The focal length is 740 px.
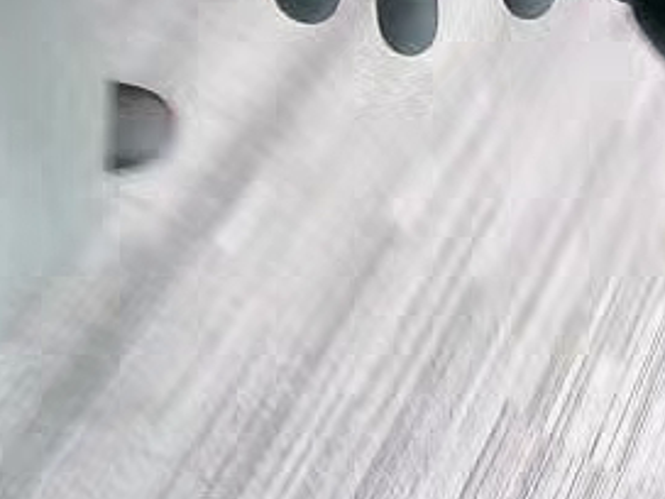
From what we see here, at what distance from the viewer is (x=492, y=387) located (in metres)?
0.724

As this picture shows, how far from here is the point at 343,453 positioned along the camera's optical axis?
0.671 metres

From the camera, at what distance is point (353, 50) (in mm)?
648

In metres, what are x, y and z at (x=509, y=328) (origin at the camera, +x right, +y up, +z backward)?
(0.172, -0.079, -0.728)

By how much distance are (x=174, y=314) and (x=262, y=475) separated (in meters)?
0.151

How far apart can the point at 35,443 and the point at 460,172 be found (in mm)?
386

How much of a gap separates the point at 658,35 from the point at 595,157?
744 millimetres

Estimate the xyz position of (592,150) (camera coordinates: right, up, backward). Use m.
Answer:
(0.274, 0.107, -0.754)

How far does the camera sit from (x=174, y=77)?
60.0cm

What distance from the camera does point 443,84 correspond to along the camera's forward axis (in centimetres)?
68.2

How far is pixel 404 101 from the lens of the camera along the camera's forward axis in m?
0.668

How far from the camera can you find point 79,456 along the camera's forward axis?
601 millimetres

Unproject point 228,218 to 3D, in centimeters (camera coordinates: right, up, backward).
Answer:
(-7.8, 2.7, -62.2)

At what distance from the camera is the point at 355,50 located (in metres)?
0.649

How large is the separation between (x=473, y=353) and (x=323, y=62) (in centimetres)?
30.4

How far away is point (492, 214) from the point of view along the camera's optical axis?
0.712 metres

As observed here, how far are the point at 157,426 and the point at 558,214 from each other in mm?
408

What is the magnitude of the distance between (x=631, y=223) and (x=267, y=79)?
427mm
